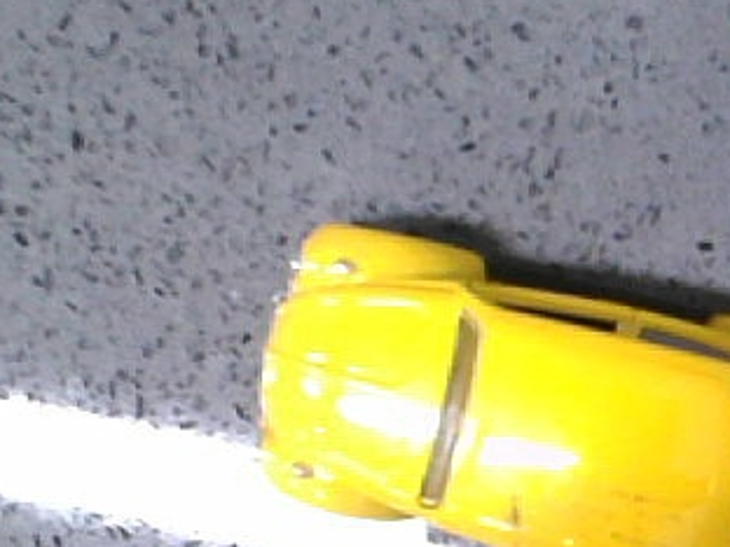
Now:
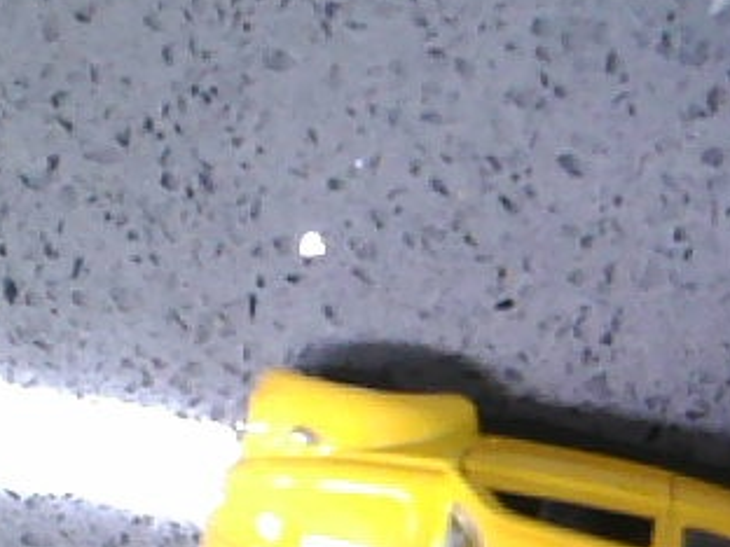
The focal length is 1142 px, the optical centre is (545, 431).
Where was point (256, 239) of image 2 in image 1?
[271, 96]
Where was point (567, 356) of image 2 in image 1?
[517, 189]
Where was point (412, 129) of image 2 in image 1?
[396, 5]
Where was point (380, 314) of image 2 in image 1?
[368, 155]
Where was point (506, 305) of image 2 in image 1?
[469, 147]
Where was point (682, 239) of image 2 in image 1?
[610, 91]
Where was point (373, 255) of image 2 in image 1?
[363, 108]
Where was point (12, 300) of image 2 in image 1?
[78, 148]
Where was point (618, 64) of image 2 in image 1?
out of view
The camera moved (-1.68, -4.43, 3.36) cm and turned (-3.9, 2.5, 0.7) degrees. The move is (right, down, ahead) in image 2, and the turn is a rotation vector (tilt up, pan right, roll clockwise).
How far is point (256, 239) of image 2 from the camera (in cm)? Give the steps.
Same point in image 1: (271, 96)
Lens distortion: small
With the camera's turn undone = (271, 96) rotated by (3.9, -2.5, -0.7) degrees = (206, 9)
Shift in y = 9 - 239 = -230 px
Pixels from centre = 9 - 431 = -422 px
Depth = (focal length * move down - pixels from centre * move ahead) / shift = (1142 * (-4.43) - (-422) * 3.36) / (-230) = (-5059.06 - (-1417.92)) / (-230) = -3641.14 / (-230) = 15.8 cm
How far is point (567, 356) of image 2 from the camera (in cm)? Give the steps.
Same point in image 1: (517, 189)
Lens distortion: small
With the camera's turn undone = (517, 189) rotated by (3.9, -2.5, -0.7) degrees = (463, 107)
Shift in y = 107 - 356 = -249 px
Pixels from centre = 107 - 431 = -324 px
Depth = (focal length * move down - pixels from centre * move ahead) / shift = (1142 * (-4.43) - (-324) * 3.36) / (-249) = (-5059.06 - (-1088.64)) / (-249) = -3970.42 / (-249) = 15.9 cm
